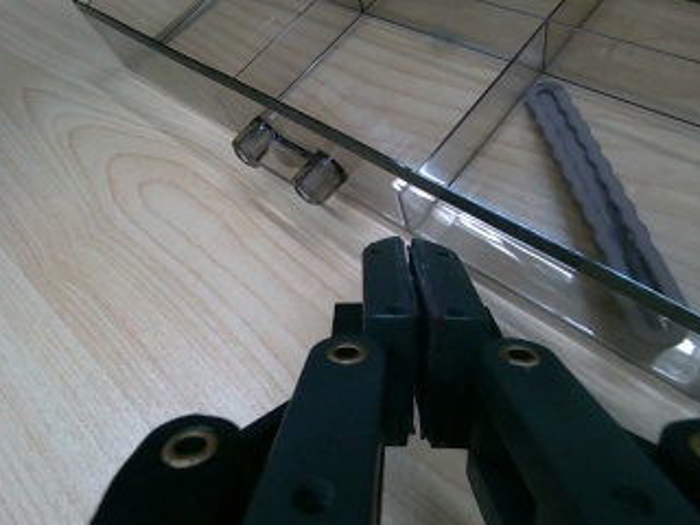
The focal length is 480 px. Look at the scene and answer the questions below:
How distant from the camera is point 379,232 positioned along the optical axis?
0.130 meters

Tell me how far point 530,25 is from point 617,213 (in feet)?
0.264

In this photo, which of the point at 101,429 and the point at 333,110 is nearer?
the point at 101,429

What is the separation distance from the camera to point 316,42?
0.176m

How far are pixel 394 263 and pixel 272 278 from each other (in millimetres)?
53

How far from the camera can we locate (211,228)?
0.479 ft

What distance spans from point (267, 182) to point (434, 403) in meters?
0.096

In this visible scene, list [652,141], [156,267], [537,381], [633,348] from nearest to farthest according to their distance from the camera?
[537,381]
[633,348]
[652,141]
[156,267]

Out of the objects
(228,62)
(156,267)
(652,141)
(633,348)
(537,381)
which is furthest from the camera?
(228,62)

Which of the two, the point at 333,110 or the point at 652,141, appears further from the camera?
the point at 333,110

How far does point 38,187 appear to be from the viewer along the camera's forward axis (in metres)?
0.176

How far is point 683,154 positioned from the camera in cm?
11.8

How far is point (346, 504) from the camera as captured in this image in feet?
0.150

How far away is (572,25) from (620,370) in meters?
0.112

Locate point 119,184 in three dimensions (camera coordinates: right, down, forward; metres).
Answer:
(-0.079, -0.027, 0.166)

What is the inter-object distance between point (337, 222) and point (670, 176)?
0.285 feet

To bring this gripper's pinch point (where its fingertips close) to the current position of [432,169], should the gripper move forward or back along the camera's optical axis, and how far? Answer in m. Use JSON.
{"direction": "forward", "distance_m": 0.023}

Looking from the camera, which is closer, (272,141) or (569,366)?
(569,366)

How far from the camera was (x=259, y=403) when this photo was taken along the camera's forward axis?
0.116m

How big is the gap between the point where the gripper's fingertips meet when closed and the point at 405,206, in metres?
0.020

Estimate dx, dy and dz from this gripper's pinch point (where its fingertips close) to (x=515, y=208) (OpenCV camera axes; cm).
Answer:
(3.0, -2.0, 1.1)

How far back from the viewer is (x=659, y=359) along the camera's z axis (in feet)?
0.306

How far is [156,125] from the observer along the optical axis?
17.6 centimetres

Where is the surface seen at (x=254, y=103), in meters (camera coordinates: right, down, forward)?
(-0.025, -0.042, 0.128)

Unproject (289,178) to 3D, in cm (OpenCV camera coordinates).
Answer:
(-1.7, -2.4, 13.7)

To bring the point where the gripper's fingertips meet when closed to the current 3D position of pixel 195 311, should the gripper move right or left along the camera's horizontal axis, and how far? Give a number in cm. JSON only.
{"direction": "left", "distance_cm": 5.5}

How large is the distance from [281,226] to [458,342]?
8.0 centimetres
